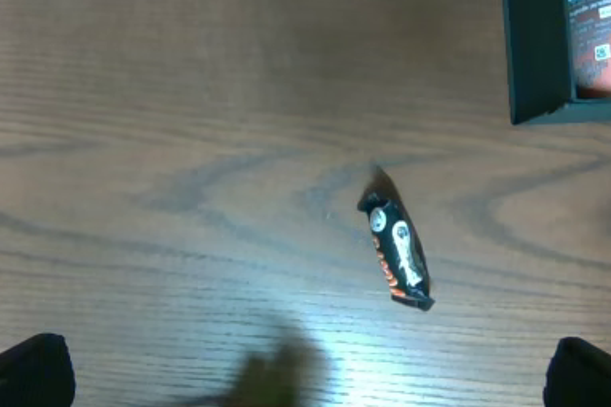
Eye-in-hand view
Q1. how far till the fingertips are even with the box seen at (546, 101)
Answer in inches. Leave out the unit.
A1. 8.6

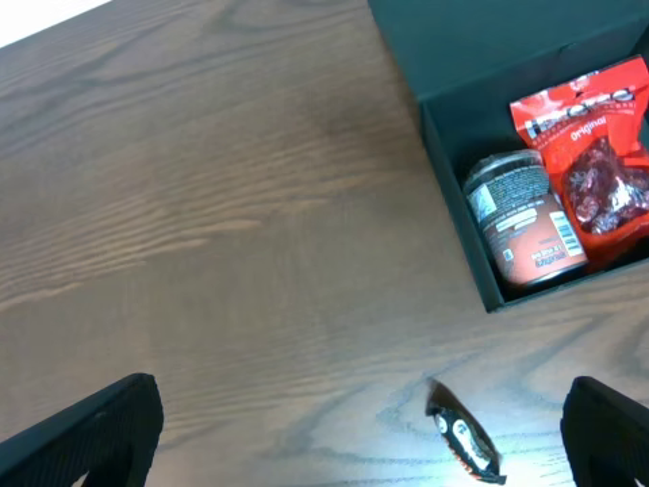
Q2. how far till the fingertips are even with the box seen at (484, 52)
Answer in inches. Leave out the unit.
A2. 13.1

